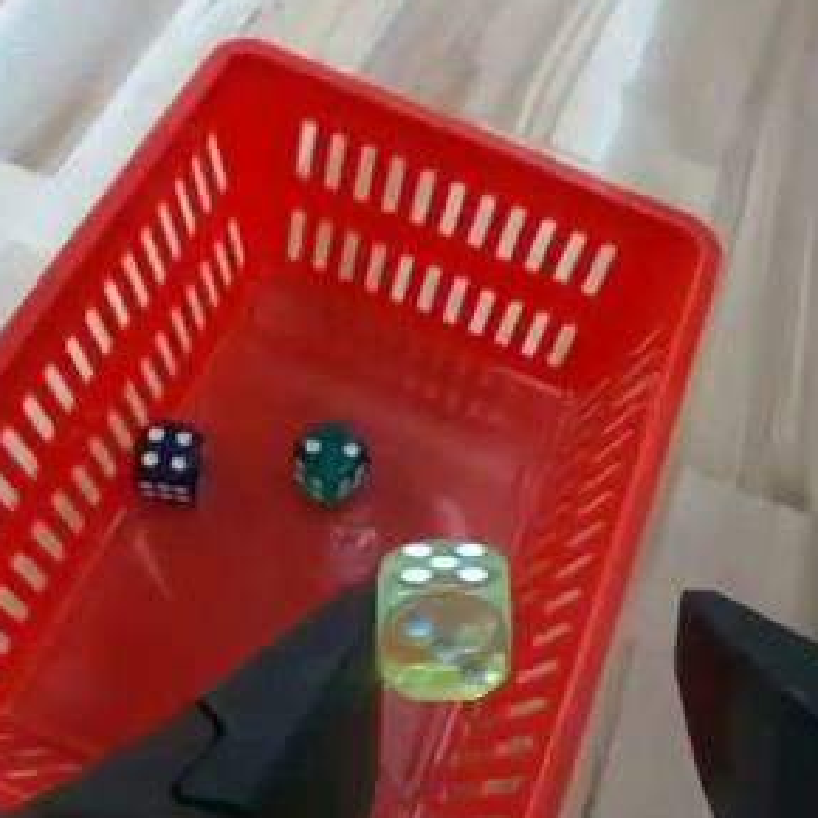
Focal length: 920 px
required jaw opening for the yellow-green die:
0.6 inches
range to the red basket:
8.5 inches
